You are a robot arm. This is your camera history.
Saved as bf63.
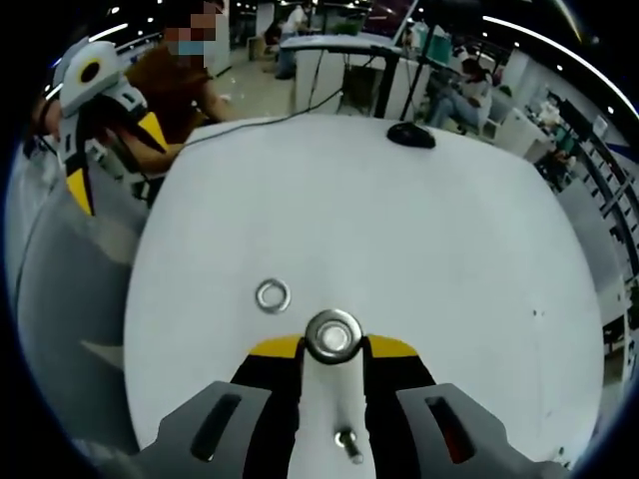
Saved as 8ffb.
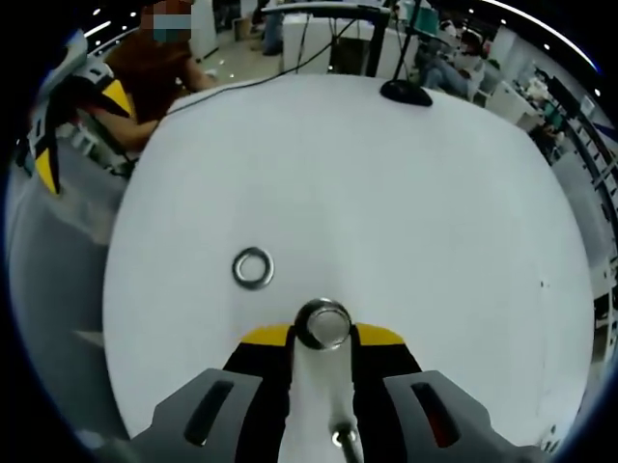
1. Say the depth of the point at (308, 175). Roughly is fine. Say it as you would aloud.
twenty centimetres
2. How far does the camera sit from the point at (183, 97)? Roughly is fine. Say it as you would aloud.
thirty centimetres
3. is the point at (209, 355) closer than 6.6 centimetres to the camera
no
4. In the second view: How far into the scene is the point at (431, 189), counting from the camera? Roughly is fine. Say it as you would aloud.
twenty-one centimetres
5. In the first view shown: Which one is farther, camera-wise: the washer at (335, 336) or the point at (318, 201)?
the point at (318, 201)
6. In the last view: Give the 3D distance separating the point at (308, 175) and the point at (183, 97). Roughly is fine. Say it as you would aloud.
thirty-seven centimetres
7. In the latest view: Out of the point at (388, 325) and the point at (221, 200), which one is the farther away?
the point at (221, 200)
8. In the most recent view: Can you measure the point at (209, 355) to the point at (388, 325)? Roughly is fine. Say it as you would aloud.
fifteen centimetres
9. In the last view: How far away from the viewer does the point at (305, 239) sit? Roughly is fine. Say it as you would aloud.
seventeen centimetres
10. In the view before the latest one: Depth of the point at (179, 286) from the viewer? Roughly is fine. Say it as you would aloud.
twenty centimetres
